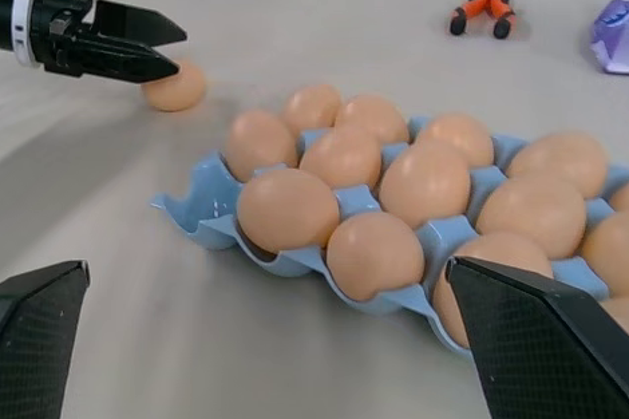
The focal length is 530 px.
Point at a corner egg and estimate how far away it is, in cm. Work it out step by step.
Position in the image: (258, 141)
Opposite edges: (222, 154), (289, 133)
Size in pixels = √((289 - 222)² + (154 - 133)²) = 70 px
Real size ≈ 3.8 cm
Depth = focal length · real size / size in pixels = 530 · 3.8 / 70 = 28.8 cm
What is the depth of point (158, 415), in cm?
21.7
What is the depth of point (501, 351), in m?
0.085
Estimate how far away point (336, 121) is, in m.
0.305
